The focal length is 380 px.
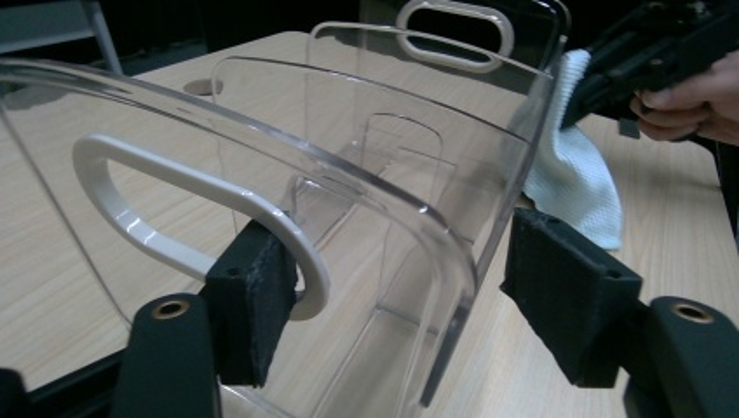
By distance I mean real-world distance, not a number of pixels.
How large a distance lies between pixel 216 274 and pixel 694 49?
1.031 feet

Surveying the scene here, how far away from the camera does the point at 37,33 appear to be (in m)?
1.621

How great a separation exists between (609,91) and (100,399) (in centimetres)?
30.3

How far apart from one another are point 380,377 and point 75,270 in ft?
0.626

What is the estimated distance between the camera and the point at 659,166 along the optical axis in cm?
37.6

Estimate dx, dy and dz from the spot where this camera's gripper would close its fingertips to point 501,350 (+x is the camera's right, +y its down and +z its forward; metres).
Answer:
(0.062, 0.070, 0.093)

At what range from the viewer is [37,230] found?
9.68 inches

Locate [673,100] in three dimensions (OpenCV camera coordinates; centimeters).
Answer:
(21.1, -7.6, 26.1)

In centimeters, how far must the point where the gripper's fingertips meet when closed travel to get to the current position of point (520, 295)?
3.7

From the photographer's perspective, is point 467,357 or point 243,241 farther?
point 467,357

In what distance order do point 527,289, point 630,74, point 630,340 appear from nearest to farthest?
point 630,340 → point 527,289 → point 630,74

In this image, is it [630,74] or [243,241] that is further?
[630,74]

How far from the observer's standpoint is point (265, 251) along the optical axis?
7.6 centimetres

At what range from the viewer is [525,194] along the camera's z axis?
31.9cm

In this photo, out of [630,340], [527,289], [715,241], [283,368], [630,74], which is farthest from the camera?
[715,241]

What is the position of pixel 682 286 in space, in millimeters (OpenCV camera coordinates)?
(212, 52, 254)

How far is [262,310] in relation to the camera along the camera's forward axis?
73 millimetres

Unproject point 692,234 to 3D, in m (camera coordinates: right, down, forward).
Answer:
(0.257, 0.020, 0.299)

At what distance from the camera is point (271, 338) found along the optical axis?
0.079 meters

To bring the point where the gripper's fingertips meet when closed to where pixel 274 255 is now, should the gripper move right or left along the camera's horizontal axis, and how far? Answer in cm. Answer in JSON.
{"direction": "left", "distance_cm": 3.0}

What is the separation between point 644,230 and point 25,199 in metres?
0.464

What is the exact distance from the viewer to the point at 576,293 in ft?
0.248

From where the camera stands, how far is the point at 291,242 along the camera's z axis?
0.278 ft

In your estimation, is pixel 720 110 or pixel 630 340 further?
pixel 720 110

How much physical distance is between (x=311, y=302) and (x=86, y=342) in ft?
0.552

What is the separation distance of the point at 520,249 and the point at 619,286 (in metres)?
0.029

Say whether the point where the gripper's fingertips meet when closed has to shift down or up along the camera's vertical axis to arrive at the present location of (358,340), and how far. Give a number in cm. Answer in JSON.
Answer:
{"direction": "down", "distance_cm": 6.3}
